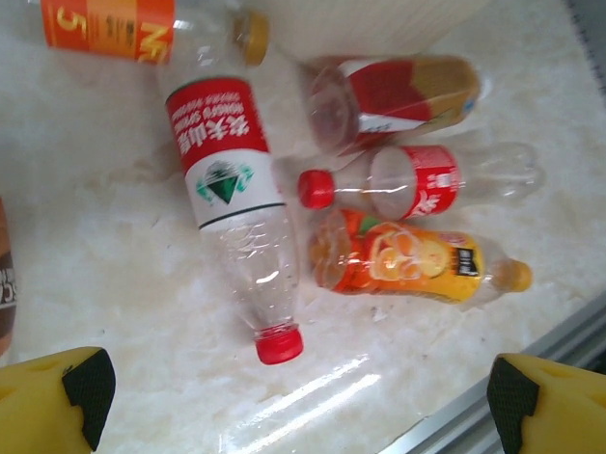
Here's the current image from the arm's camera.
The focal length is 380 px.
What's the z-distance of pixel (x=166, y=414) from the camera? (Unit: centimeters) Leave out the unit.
25.4
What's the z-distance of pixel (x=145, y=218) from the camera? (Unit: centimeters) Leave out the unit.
27.1
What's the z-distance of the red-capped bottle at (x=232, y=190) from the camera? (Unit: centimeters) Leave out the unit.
23.7
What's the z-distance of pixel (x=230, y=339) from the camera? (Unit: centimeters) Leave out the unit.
27.9
